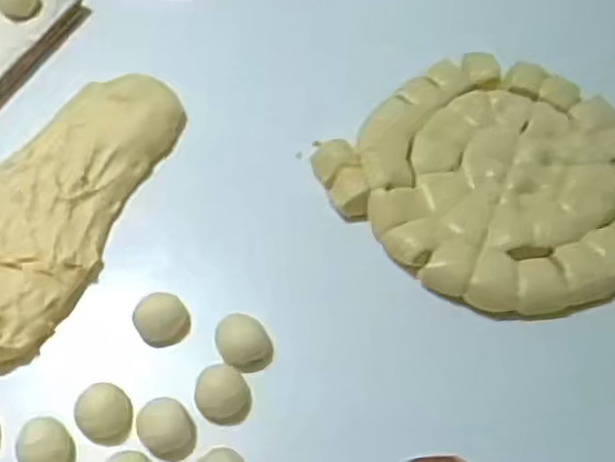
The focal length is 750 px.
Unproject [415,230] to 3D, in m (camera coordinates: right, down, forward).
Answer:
(0.109, 0.000, 0.758)

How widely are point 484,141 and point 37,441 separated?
536 millimetres

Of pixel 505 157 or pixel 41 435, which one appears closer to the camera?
pixel 41 435

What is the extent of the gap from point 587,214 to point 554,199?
0.034 metres

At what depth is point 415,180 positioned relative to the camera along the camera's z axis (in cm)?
79.4

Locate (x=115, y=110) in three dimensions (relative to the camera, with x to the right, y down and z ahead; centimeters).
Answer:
(-20.6, -12.9, 79.7)

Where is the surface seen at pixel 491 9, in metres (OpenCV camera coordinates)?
(0.259, -0.311, 1.069)

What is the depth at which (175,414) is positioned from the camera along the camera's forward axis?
2.229 feet

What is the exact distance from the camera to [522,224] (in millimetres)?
768

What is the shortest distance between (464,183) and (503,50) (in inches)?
14.21

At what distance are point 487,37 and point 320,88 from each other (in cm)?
29.0

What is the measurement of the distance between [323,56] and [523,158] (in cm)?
51.1

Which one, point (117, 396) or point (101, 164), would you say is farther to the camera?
point (101, 164)

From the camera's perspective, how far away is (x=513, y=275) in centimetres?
74.3

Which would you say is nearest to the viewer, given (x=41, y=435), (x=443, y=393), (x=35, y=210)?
(x=41, y=435)

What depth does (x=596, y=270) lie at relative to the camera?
2.435 ft

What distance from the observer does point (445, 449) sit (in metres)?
1.169

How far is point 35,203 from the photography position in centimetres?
74.7

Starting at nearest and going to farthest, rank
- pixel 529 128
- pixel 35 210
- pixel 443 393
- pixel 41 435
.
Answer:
pixel 41 435 < pixel 35 210 < pixel 529 128 < pixel 443 393

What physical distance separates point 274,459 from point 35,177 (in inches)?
14.61

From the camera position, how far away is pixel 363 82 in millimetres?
1203

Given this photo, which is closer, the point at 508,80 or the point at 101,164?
the point at 101,164

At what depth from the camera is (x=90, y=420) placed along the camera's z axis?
674 mm
